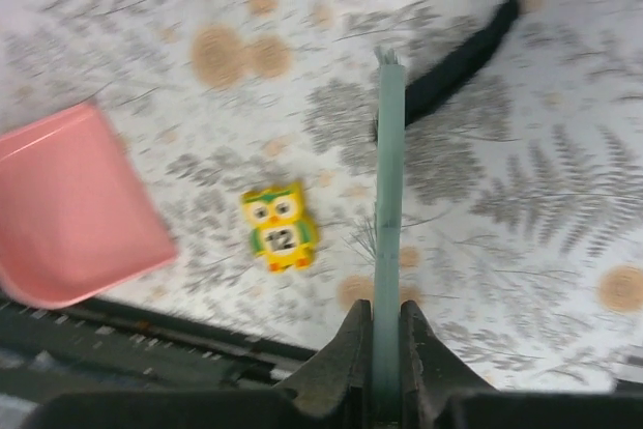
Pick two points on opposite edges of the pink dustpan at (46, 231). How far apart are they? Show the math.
Real size ≈ 14.0 cm
Opposite edges: (5, 135), (76, 300)
Apparent size = √((76 − 5)² + (300 − 135)²) = 180 px
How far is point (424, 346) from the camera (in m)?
0.101
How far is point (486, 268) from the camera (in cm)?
36.5
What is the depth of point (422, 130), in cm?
33.6
